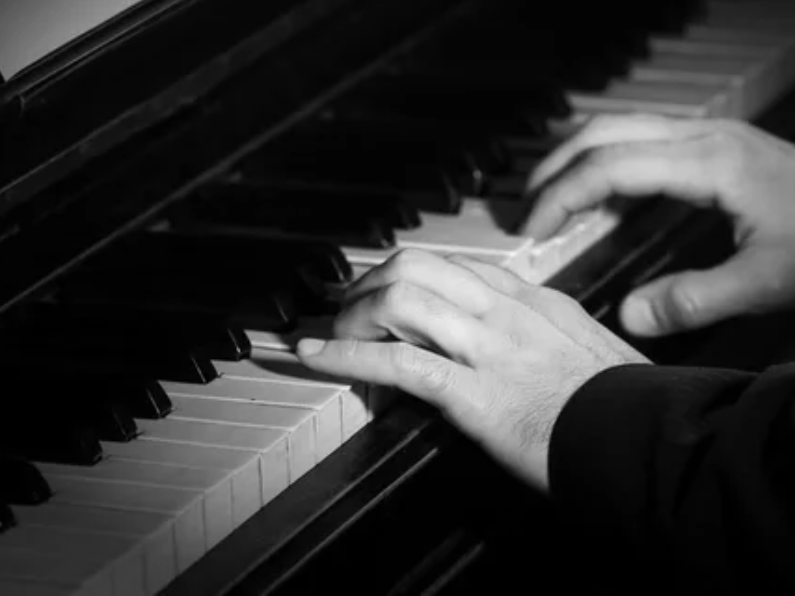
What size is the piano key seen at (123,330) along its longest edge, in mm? 85 mm
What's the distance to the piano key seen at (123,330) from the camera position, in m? 0.970 m
